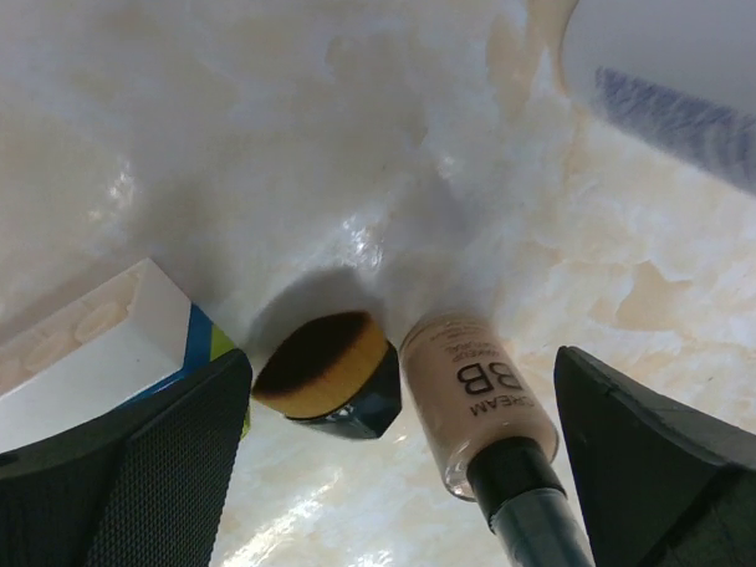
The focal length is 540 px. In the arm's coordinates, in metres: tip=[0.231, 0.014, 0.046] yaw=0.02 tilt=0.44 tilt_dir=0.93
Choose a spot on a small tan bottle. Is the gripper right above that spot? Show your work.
Small tan bottle: at (486, 422)
Where the gripper would land: (373, 299)
Error right in the image ~ 0.020 m
Error up in the image ~ -0.014 m
Image right, in the arm's axes = (cos(yaw), sin(yaw)) = (cos(0.02), sin(0.02)) = (1.000, 0.020)
Image up, in the arm's axes = (-sin(yaw), cos(yaw)) = (-0.020, 1.000)
Move = error right * image right + error up * image up = 0.020 * (1.000, 0.020) + (-0.014) * (-0.020, 1.000) = (0.020, -0.014) m
Target = tip + move = (0.231, 0.014) + (0.020, -0.014) = (0.251, 0.000) m
Length of the move = sqrt(0.020**2 + (-0.014)**2) = 0.024 m
Lined up (within 0.02 m)? 0.024 >= 0.02, so no
